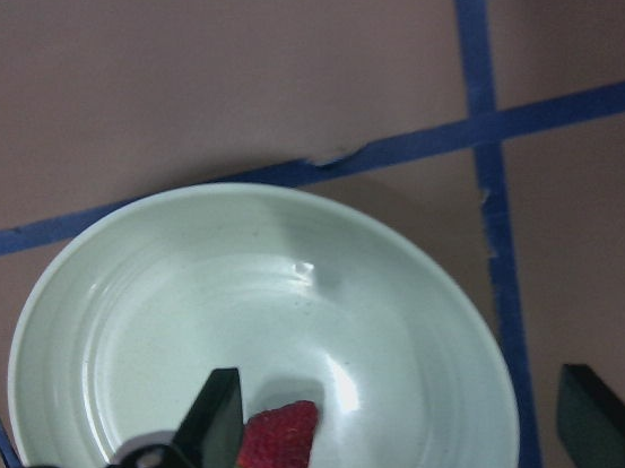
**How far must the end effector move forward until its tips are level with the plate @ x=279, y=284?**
0.042 m.

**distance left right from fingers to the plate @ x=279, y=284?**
0.043 m to the left.

